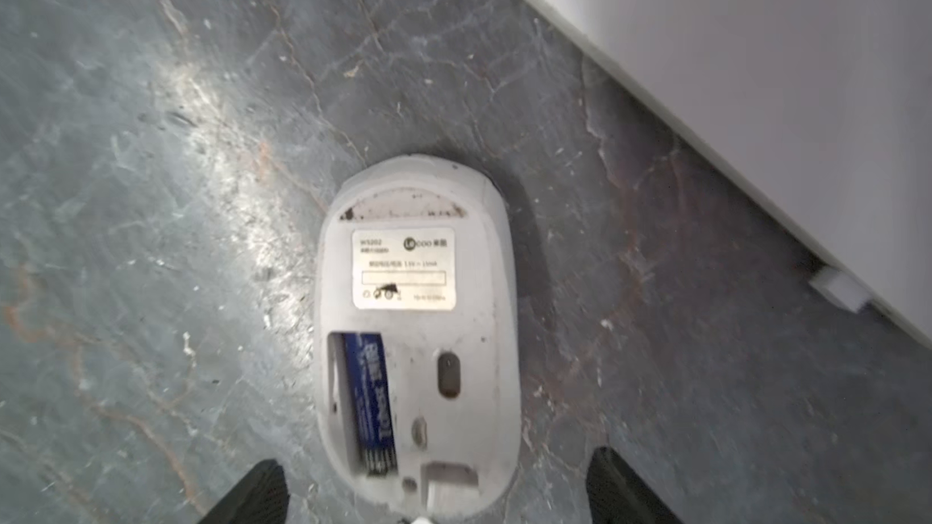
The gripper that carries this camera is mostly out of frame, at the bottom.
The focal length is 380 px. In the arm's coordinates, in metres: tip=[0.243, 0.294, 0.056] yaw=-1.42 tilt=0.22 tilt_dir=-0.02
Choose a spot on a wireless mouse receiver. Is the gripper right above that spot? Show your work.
Wireless mouse receiver: pixel (838, 289)
Spot straight below the gripper: (429, 473)
Gap right in the picture ≈ 0.132 m
Gap up in the picture ≈ 0.039 m
Picture right, in the arm's axes = (cos(yaw), sin(yaw)) = (cos(-1.42), sin(-1.42)) = (0.150, -0.989)
Picture up, in the arm's axes = (-sin(yaw), cos(yaw)) = (0.989, 0.150)
Move = gap right × picture right + gap up × picture up = 0.132 × (0.150, -0.989) + 0.039 × (0.989, 0.150) = (0.058, -0.125) m
Target = tip + move = (0.243, 0.294) + (0.058, -0.125) = (0.301, 0.169) m
Distance to move = √(0.058² + (-0.125)²) = 0.138 m
Lined up (within 0.02 m)? 0.138 ≥ 0.02, so no
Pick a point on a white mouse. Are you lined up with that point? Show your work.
White mouse: pixel (417, 320)
Spot straight below the gripper: (429, 473)
Gap right in the picture ≈ -0.003 m
Gap up in the picture ≈ 0.039 m
Picture right, in the arm's axes = (cos(yaw), sin(yaw)) = (cos(-1.42), sin(-1.42)) = (0.150, -0.989)
Picture up, in the arm's axes = (-sin(yaw), cos(yaw)) = (0.989, 0.150)
Move = gap right × picture right + gap up × picture up = -0.003 × (0.150, -0.989) + 0.039 × (0.989, 0.150) = (0.038, 0.009) m
Target = tip + move = (0.243, 0.294) + (0.038, 0.009) = (0.281, 0.303) m
Distance to move = √(0.038² + 0.009²) = 0.039 m
Lined up (within 0.02 m)? 0.039 ≥ 0.02, so no
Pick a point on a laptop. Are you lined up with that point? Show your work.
Laptop: pixel (778, 91)
Spot straight below the gripper: (429, 473)
Gap right in the picture ≈ 0.097 m
Gap up in the picture ≈ 0.092 m
Picture right, in the arm's axes = (cos(yaw), sin(yaw)) = (cos(-1.42), sin(-1.42)) = (0.150, -0.989)
Picture up, in the arm's axes = (-sin(yaw), cos(yaw)) = (0.989, 0.150)
Move = gap right × picture right + gap up × picture up = 0.097 × (0.150, -0.989) + 0.092 × (0.989, 0.150) = (0.106, -0.082) m
Target = tip + move = (0.243, 0.294) + (0.106, -0.082) = (0.349, 0.212) m
Distance to move = √(0.106² + (-0.082)²) = 0.134 m
Lined up (within 0.02 m)? 0.134 ≥ 0.02, so no
